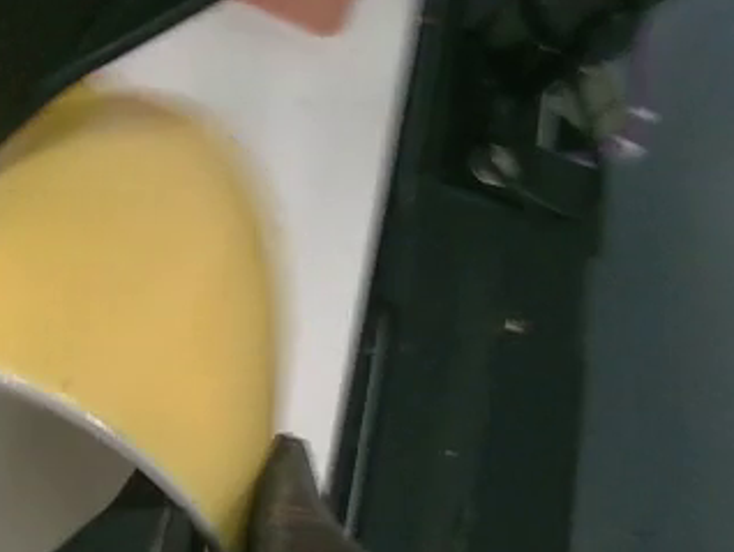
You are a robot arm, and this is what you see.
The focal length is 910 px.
- what is distance of the spot at pixel (682, 1) to the camera
a: 34 centimeters b: 159 centimeters c: 74 centimeters
- c
- I need to know: is the spot at pixel (347, 474) over 21 centimeters from the camera?
a: No b: Yes
- b
- I need to know: is the spot at pixel (670, 118) over 100 centimeters from the camera?
a: No b: Yes
- a
- How far away from the viewer does the spot at pixel (351, 132) sit?
a: 14 centimeters b: 28 centimeters c: 57 centimeters d: 116 centimeters
- c
- Is the spot at pixel (358, 292) in excess of 23 centimeters from the lens?
a: Yes b: No
- a
- What depth does the camera see the spot at pixel (580, 474) at?
a: 56 centimeters b: 39 centimeters c: 80 centimeters d: 115 centimeters
- a
